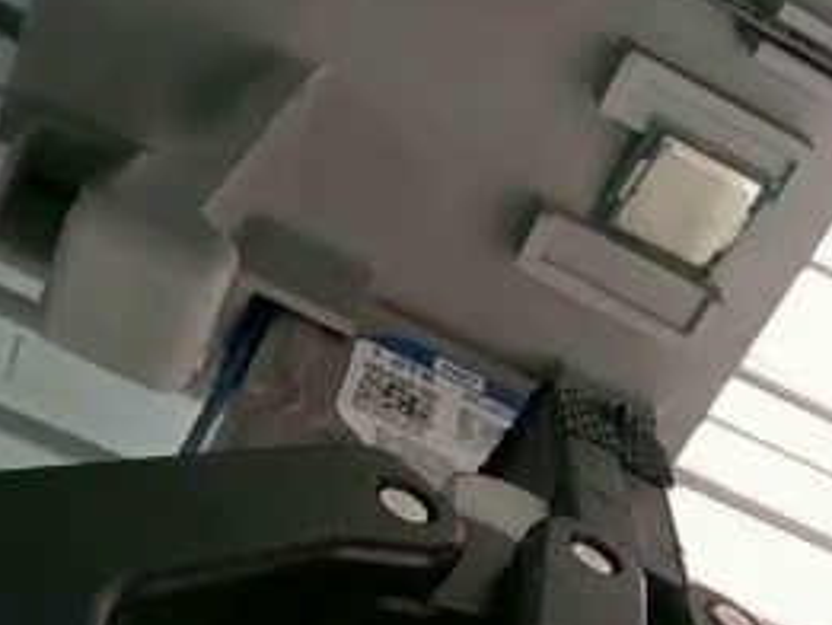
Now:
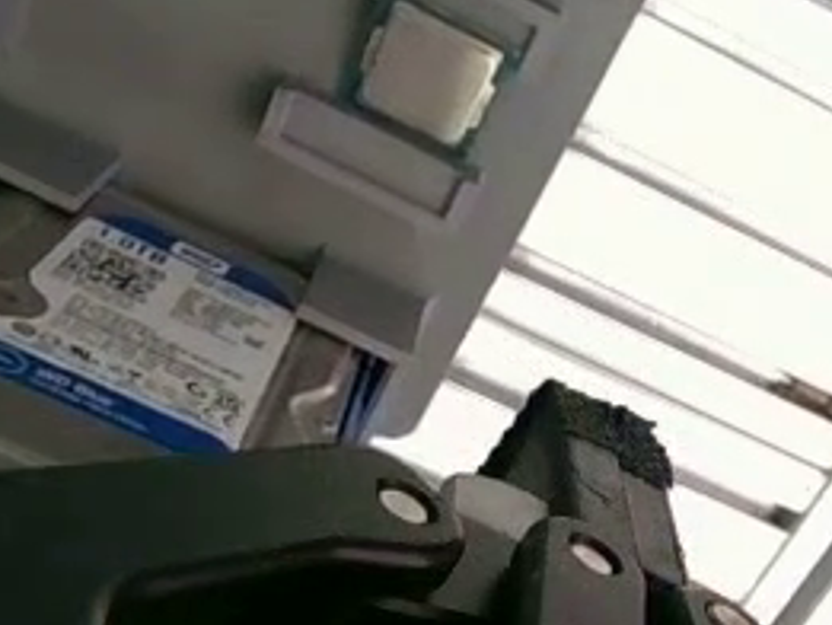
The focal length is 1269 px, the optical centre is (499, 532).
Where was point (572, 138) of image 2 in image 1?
[811, 260]
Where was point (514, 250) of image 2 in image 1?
[745, 361]
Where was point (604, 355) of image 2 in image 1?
[814, 455]
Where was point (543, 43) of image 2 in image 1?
[800, 175]
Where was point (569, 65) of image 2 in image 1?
[818, 194]
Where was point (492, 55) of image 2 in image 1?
[751, 187]
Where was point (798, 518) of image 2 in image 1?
out of view
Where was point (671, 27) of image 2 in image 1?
out of view
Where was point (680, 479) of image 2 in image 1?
out of view
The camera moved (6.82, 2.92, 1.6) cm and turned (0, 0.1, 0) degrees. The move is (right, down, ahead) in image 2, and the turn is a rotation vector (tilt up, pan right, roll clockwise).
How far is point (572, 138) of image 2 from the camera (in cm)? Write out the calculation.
Match in image 1: (811, 260)
Lens distortion: small
Corrected for the turn = (811, 260) rotated by (0, -0.1, 0) degrees = (809, 260)
Disparity in x = 809 - 572 = 237 px
Pixels from centre = 809 - 499 = 310 px
Depth = (focal length * move right - pixels from centre * move ahead) / disparity = (1269 * 6.82 - 310 * 1.6) / 237 = (8654.58 - 496) / 237 = 8158.58 / 237 = 34.4 cm
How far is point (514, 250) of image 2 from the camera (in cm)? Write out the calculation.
Match in image 1: (745, 361)
Lens distortion: small
Corrected for the turn = (745, 361) rotated by (0, -0.1, 0) degrees = (743, 361)
Disparity in x = 743 - 514 = 229 px
Pixels from centre = 743 - 499 = 244 px
Depth = (focal length * move right - pixels from centre * move ahead) / disparity = (1269 * 6.82 - 244 * 1.6) / 229 = (8654.58 - 390.4) / 229 = 8264.18 / 229 = 36.1 cm
